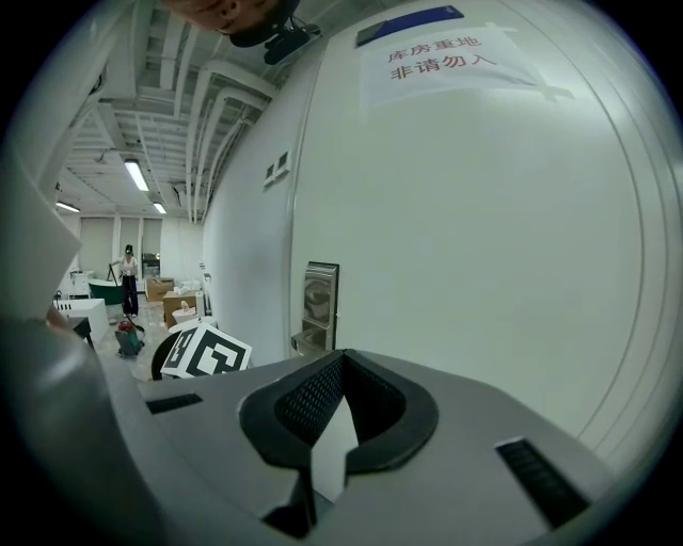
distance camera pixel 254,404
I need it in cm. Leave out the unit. 4
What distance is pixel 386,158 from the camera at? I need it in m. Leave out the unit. 0.20
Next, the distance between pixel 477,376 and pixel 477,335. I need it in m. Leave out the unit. 0.05
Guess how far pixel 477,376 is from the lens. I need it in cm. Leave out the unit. 14
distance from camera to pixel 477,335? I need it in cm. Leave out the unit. 14
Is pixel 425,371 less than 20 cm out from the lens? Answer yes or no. yes
